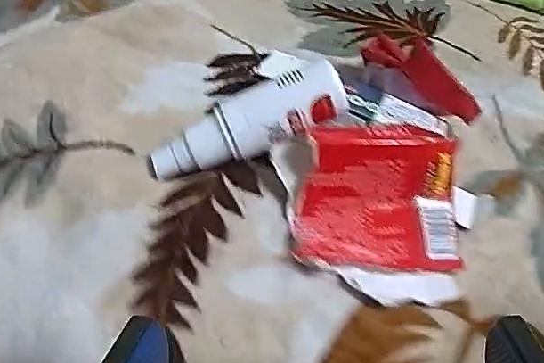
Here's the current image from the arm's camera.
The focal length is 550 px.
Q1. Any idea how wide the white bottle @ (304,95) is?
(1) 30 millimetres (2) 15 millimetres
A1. 1

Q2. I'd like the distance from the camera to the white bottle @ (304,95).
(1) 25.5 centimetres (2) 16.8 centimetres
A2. 1

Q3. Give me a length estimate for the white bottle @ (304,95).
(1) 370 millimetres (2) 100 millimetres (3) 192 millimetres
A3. 2

